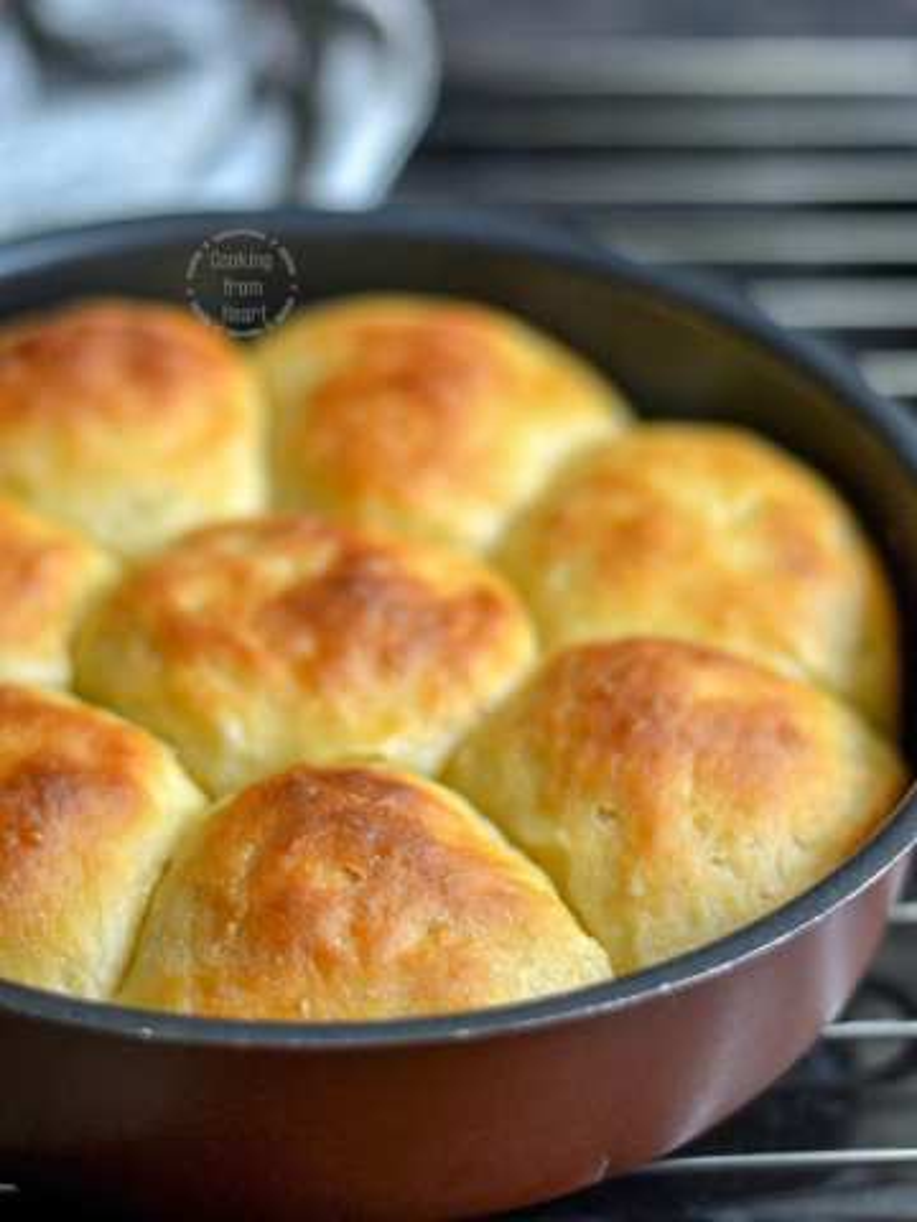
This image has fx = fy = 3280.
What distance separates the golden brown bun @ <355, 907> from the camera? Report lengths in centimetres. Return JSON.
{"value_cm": 52.1}
